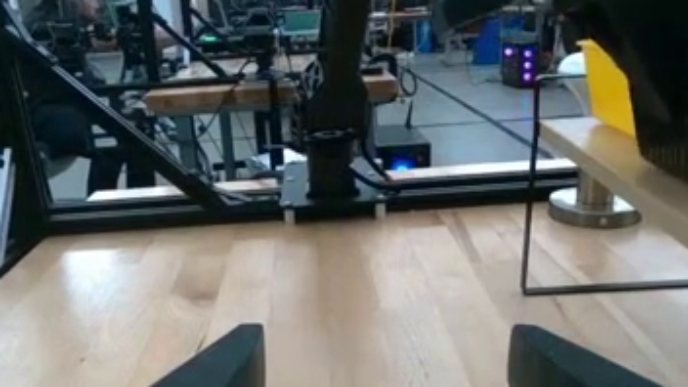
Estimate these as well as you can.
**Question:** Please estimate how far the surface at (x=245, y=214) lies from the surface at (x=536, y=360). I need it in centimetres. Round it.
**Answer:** 67 centimetres

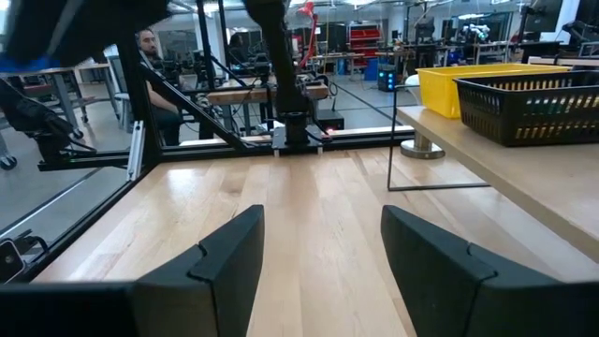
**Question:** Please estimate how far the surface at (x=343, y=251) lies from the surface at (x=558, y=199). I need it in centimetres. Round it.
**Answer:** 24 centimetres

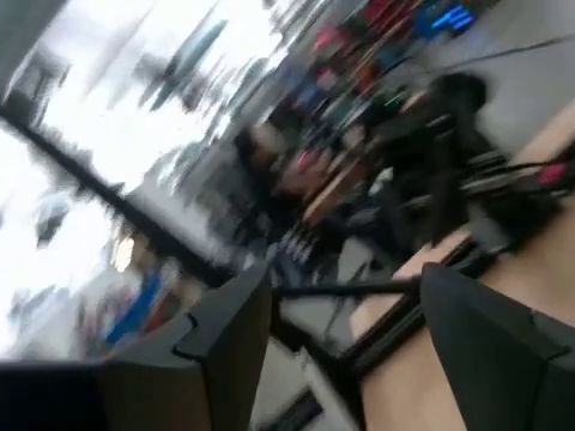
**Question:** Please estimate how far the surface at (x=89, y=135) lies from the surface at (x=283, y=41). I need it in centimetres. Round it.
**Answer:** 233 centimetres

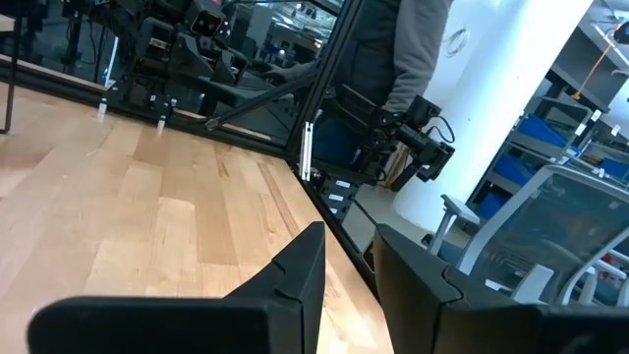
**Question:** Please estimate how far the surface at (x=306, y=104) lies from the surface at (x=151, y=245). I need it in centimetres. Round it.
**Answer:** 55 centimetres

